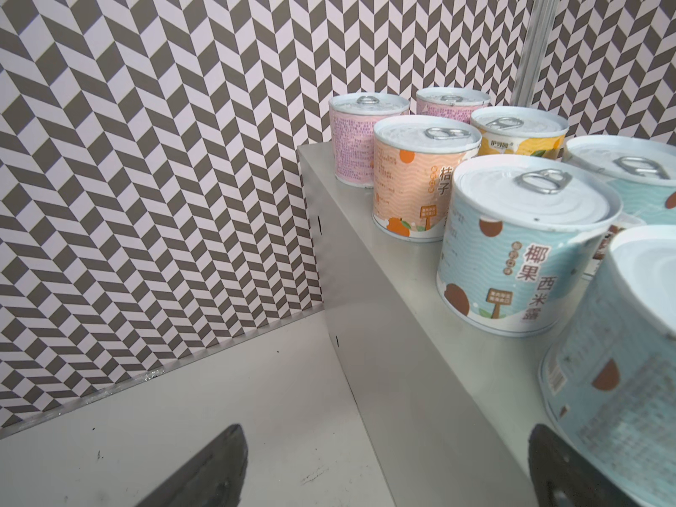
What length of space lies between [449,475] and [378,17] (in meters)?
0.55

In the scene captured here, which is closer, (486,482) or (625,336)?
(625,336)

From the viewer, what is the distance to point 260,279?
0.59 meters

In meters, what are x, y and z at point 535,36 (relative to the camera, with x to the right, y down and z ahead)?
(0.395, -0.406, 0.543)

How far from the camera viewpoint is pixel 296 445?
42.6 centimetres

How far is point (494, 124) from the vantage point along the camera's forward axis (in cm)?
21.6

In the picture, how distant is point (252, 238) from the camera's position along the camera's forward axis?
54.7cm

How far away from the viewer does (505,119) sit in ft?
0.73

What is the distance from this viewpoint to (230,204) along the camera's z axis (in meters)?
0.51

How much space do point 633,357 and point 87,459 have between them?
0.65 meters

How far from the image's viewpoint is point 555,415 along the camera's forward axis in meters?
0.10

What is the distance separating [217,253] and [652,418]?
555 mm

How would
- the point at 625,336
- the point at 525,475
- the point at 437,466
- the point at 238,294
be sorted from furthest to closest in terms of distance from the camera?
1. the point at 238,294
2. the point at 437,466
3. the point at 525,475
4. the point at 625,336

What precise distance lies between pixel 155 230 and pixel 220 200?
101mm

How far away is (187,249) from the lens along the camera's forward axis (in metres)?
0.51

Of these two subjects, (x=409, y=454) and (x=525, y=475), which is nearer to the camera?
(x=525, y=475)

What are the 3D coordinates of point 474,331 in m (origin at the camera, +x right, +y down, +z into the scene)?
(0.074, 0.039, 0.141)
